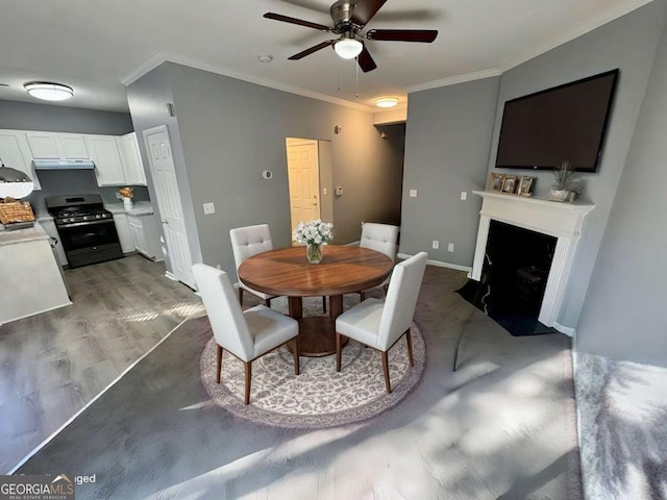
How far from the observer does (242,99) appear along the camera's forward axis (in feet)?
11.0

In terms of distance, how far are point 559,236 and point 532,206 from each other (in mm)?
398

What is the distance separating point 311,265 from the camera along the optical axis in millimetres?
2303

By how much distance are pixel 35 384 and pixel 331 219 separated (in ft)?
13.5

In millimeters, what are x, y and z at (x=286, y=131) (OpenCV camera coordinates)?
(-688, -1716, 3938)

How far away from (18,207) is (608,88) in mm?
6247

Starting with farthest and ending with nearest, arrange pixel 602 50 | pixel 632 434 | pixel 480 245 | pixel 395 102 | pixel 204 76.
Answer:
pixel 395 102 → pixel 480 245 → pixel 204 76 → pixel 602 50 → pixel 632 434

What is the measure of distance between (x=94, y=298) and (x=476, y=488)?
14.2 ft

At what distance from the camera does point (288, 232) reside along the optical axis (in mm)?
4262

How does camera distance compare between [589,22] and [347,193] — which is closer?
[589,22]

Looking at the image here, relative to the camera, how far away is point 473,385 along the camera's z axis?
1.98 metres

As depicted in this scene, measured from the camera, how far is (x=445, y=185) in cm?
407

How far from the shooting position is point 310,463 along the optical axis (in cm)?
148

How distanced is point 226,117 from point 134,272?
9.49ft

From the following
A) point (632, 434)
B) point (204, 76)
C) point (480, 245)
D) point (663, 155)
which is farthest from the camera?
point (480, 245)

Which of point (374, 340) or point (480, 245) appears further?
point (480, 245)

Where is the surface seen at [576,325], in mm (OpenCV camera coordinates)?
(2204, 684, 2457)

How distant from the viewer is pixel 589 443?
146cm

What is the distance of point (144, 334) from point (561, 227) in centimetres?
406

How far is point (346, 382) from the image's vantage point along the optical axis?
6.64ft

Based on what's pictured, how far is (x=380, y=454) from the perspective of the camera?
4.98ft

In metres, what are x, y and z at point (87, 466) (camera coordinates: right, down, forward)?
(-1.34, 1.18, 1.48)

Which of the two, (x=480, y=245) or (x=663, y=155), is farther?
(x=480, y=245)
